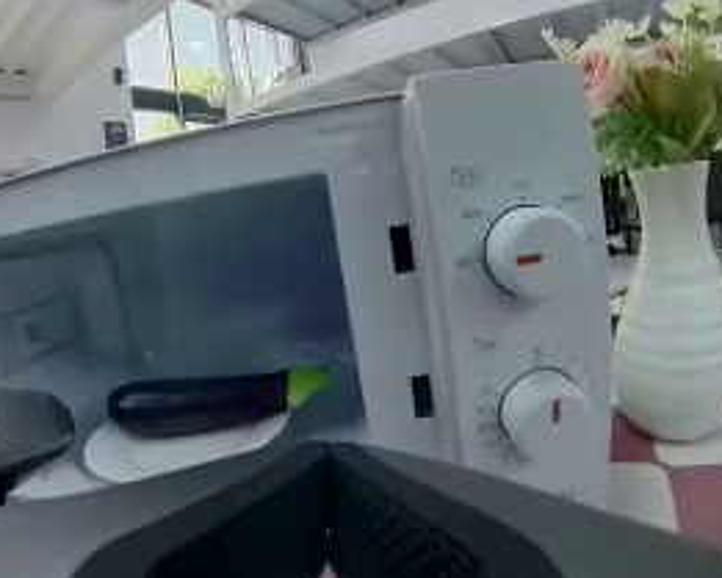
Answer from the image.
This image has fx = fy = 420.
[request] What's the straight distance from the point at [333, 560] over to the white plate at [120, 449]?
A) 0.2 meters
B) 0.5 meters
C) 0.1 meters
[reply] A
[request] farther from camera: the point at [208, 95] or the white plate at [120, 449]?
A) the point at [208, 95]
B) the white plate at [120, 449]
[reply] A
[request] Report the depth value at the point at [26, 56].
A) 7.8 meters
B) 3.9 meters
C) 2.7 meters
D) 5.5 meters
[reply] C
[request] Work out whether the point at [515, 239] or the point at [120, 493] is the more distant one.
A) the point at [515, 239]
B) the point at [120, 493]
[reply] A
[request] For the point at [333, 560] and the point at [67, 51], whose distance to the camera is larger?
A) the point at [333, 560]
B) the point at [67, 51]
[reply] B
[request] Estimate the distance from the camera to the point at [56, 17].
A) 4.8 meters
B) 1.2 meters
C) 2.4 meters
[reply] C
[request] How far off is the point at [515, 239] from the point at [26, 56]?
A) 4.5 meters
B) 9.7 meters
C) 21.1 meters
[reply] A
